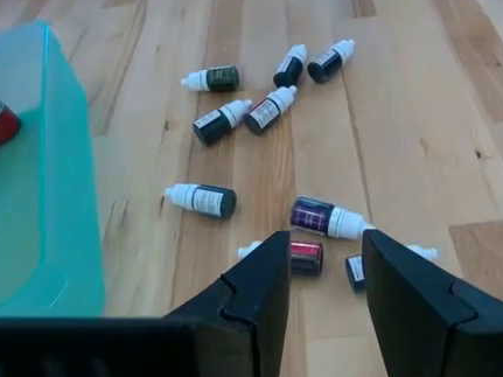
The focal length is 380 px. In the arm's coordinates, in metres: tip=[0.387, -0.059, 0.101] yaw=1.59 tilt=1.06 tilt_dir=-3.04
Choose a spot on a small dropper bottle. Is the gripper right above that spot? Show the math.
Small dropper bottle: at (215, 125)
Where the gripper would land: (343, 355)
Offset right in the picture ≈ -0.080 m
Offset up in the picture ≈ 0.157 m
Picture right, in the arm's axes = (cos(yaw), sin(yaw)) = (cos(1.59), sin(1.59)) = (-0.019, 1.000)
Picture up, in the arm's axes = (-sin(yaw), cos(yaw)) = (-1.000, -0.019)
Move = offset right · picture right + offset up · picture up = -0.080 · (-0.019, 1.000) + 0.157 · (-1.000, -0.019) = (-0.155, -0.083) m
Goal = tip + move = (0.387, -0.059) + (-0.155, -0.083) = (0.232, -0.142) m
Distance to move = √((-0.155)² + (-0.083)²) = 0.176 m
Lined up (within 0.02 m)? 0.176 ≥ 0.02, so no
